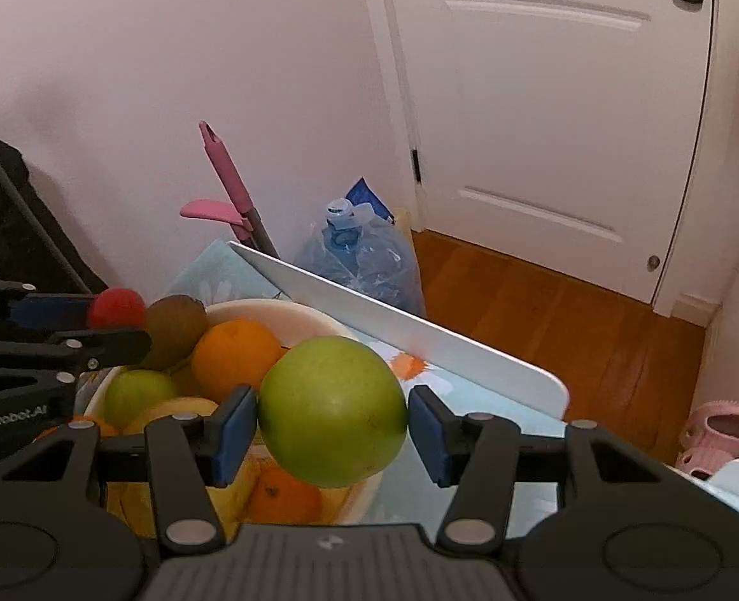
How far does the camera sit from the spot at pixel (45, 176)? Somewhere near 23.0 in.
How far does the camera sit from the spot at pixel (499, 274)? Somewhere near 53.9 in.
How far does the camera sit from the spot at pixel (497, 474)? Somewhere near 2.9 in.
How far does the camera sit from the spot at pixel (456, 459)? Somewhere near 3.8 in.
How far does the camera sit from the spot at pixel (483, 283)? Somewhere near 53.4 in.
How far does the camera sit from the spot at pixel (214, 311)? Somewhere near 12.7 in.
